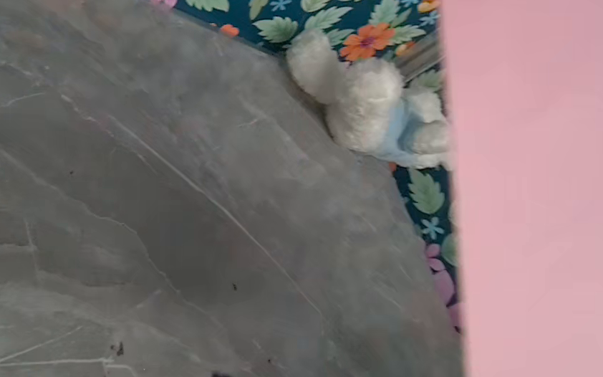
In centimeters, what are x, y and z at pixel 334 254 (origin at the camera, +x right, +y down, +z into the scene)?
(3.2, 7.3, 64.1)

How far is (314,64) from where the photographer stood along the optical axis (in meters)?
0.692

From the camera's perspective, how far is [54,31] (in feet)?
1.372

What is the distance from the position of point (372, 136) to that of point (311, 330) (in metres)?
0.287

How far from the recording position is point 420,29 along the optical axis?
85.3cm

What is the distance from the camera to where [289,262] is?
1.853 ft

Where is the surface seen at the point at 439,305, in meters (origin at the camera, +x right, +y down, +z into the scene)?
(0.180, 0.150, 0.793)

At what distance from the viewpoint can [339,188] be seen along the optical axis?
28.24 inches

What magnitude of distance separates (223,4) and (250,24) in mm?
64

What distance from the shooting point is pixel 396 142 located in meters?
0.747

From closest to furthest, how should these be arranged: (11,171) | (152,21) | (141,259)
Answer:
(11,171), (141,259), (152,21)

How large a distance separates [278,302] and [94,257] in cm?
21.5

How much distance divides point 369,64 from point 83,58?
1.147 feet

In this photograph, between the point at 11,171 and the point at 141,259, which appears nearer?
the point at 11,171

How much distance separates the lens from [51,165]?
0.364 metres

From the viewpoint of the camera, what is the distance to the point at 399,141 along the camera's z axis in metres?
0.744

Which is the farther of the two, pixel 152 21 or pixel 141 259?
pixel 152 21

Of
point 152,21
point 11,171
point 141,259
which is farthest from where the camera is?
point 152,21

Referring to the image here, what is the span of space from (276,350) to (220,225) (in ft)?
0.401

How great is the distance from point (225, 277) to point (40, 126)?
0.727ft

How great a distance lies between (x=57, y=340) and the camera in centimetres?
32.0

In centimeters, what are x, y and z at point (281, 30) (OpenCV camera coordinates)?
(-3.4, -22.8, 73.7)
